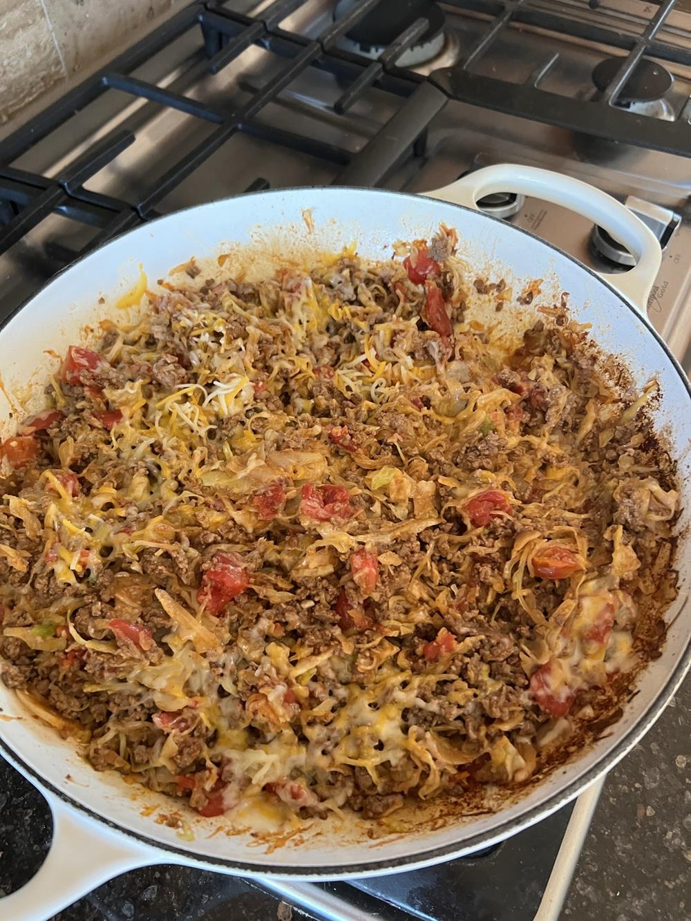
the burner cap seen at (x=637, y=82) vs the spot at pixel (x=500, y=419) farther:
burner cap seen at (x=637, y=82)
the red tomato piece seen at (x=223, y=582)/the skillet handle seen at (x=578, y=204) farther from lens:
skillet handle
the spot at pixel (x=533, y=513) camera depth (cm):
55
depth reading for the spot at pixel (x=520, y=725) (cm):
49
spatial distance the burner cap seen at (x=637, y=82) to the red tomato piece seen at (x=223, y=582) (cm):
45
depth of the spot at pixel (x=119, y=502) (cm):
55
